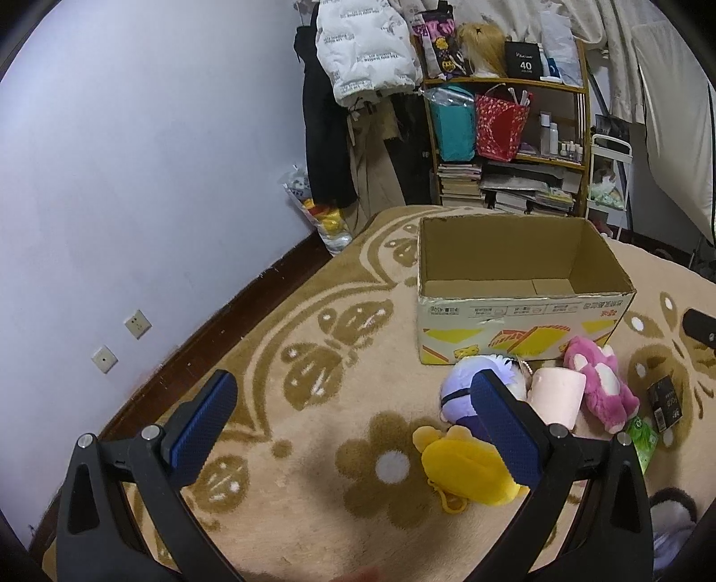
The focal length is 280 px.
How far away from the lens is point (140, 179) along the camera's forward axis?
69.3cm

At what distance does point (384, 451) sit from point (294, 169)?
121.2 cm

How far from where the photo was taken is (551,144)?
809 mm

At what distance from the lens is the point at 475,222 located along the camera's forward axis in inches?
12.45

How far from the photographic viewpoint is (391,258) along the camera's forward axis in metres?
0.502

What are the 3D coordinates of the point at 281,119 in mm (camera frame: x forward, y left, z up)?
(1053, 331, 791)

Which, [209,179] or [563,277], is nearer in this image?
[563,277]

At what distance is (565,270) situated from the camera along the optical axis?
12.86 inches

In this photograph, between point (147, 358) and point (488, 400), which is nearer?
point (488, 400)

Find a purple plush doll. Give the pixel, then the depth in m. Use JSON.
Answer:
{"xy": [461, 389], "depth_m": 0.227}

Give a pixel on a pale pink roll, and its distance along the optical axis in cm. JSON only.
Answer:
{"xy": [556, 396], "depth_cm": 17.6}

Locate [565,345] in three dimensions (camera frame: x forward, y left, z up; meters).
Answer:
(0.241, -0.240, -0.061)

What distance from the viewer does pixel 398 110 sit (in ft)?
3.416

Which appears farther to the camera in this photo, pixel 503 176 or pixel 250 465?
pixel 503 176

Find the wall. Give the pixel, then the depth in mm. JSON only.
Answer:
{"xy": [133, 179], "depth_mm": 670}

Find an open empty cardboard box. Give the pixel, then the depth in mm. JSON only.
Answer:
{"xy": [518, 308], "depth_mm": 214}

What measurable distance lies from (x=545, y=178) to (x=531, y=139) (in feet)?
0.618

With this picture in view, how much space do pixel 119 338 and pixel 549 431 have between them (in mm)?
1162

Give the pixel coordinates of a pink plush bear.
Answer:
(598,387)

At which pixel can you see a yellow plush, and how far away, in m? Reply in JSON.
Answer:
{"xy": [465, 468], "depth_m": 0.157}

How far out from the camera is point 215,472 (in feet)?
0.780

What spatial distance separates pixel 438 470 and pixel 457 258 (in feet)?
0.897

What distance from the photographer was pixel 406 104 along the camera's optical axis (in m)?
1.055
